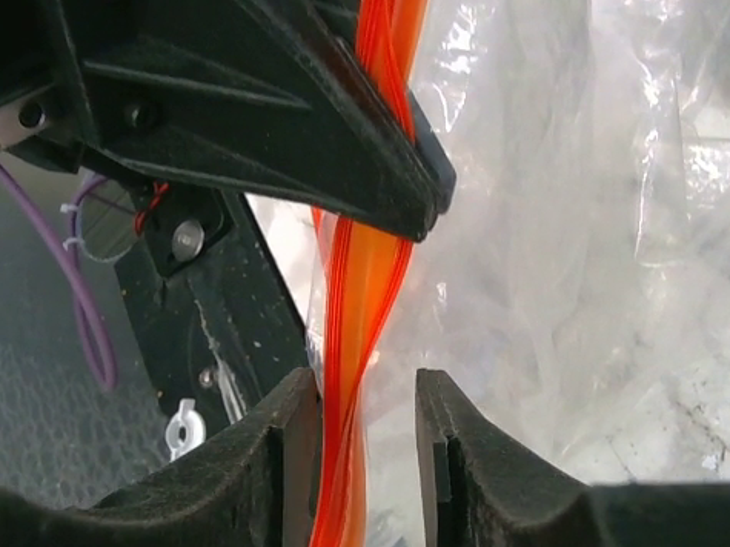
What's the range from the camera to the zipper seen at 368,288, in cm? Maybe 14.7 centimeters.
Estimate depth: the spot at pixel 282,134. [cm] The spot at pixel 282,134 sits about 13.2 centimeters away.
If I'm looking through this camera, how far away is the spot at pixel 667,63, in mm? Depth: 298 millimeters.
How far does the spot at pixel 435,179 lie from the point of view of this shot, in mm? Roughly 132 millimeters.
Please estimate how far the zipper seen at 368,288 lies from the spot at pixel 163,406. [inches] Close to 12.5 inches.
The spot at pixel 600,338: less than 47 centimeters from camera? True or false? true
